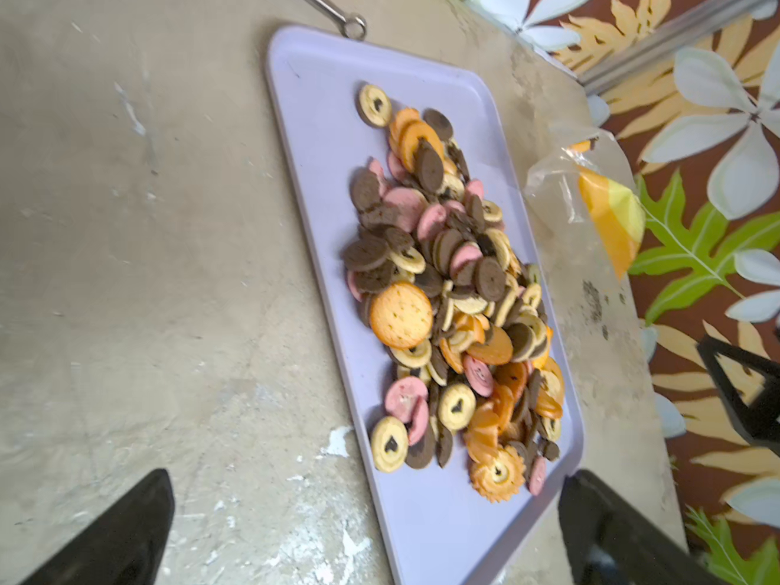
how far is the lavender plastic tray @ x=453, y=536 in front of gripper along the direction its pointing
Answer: about 10.8 centimetres
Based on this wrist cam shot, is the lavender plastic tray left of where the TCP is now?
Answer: no
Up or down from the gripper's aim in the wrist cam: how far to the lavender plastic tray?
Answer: down: 19.4 centimetres
